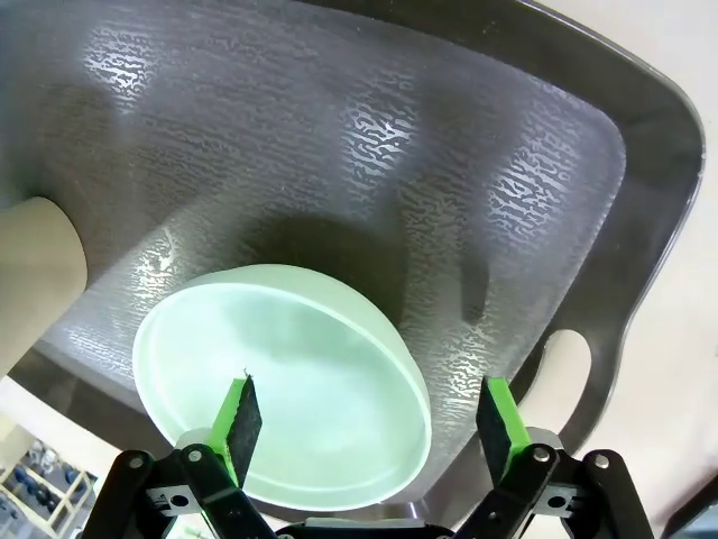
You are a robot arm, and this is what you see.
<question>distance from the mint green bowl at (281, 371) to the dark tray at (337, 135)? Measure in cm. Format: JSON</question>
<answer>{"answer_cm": 9.4}</answer>
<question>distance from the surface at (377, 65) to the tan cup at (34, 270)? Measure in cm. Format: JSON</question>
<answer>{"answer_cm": 17.2}</answer>
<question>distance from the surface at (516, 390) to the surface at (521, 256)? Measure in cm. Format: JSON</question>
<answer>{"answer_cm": 6.8}</answer>
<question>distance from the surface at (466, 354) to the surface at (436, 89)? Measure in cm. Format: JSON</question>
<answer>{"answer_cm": 11.0}</answer>
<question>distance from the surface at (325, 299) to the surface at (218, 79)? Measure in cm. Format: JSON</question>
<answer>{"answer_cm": 9.6}</answer>
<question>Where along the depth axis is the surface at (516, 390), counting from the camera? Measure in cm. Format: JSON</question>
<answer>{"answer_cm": 17.8}</answer>
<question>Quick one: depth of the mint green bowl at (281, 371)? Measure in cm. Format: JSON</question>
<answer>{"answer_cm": 15.9}</answer>
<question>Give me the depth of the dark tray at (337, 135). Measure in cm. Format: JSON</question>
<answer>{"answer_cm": 14.0}</answer>
